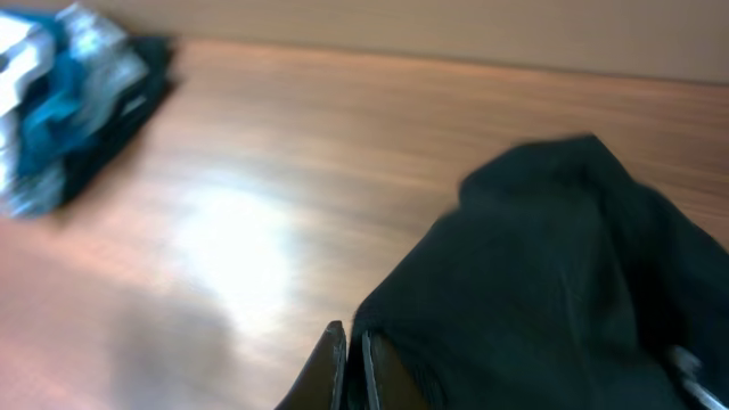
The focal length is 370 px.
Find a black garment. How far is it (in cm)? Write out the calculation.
Position in the image: (142, 97)
Opposite edges: (78, 194), (165, 38)
Span in the image = sqrt((165 - 78)^2 + (194 - 38)^2) = 179 px
Actual span: about 27.0 cm
Distance from the camera = focal length * actual span / span in the image = 370 * 27.0 / 179 = 55.8 cm
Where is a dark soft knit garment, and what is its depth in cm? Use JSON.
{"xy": [563, 279], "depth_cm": 31.3}
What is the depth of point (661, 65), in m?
0.38
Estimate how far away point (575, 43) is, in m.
0.39
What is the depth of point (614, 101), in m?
0.40
